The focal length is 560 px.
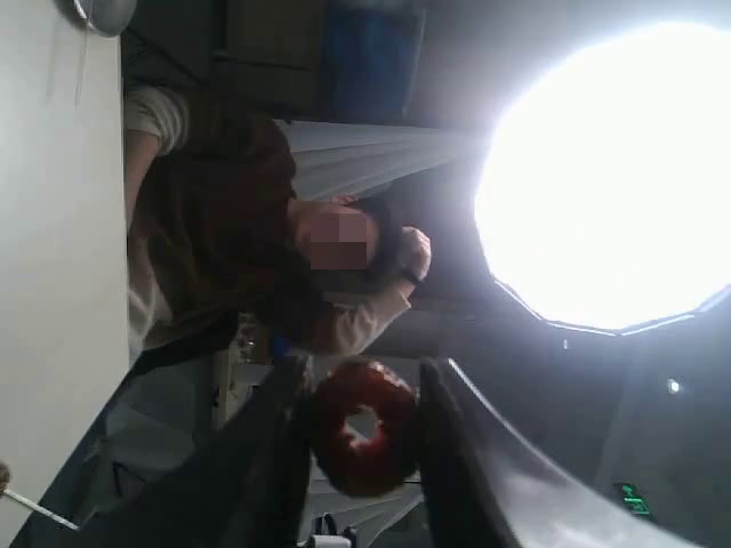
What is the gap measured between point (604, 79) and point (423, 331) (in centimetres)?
353.7

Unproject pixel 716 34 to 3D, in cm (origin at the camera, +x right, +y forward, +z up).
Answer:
(85.1, 136.5, 51.7)

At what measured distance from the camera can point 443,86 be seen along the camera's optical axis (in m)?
3.12

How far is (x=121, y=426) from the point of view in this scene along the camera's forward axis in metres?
2.60

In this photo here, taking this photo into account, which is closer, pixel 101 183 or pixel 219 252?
pixel 101 183

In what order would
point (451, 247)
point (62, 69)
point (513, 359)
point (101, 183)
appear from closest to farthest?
point (62, 69) < point (101, 183) < point (451, 247) < point (513, 359)

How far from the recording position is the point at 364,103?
3.16 m

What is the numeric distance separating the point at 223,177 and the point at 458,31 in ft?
7.11

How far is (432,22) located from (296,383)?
3183 mm

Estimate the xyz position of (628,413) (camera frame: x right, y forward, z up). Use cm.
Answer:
(177.5, 379.5, -110.2)

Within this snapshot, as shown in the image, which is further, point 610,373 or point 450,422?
point 610,373

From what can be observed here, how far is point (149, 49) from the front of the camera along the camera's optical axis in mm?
2790

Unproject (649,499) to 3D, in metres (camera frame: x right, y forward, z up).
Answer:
(1.874, 3.721, -1.641)

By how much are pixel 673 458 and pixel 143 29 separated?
152.75 inches

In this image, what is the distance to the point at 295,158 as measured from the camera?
251.2 cm

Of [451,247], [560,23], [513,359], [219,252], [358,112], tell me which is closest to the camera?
[219,252]

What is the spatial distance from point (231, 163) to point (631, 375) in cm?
334.3

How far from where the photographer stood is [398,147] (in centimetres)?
254.4

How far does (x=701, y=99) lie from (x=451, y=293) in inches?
126.70

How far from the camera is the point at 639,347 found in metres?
3.62

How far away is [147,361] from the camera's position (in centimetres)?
141.9

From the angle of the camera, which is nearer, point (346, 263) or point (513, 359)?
point (346, 263)

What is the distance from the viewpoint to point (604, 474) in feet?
13.45
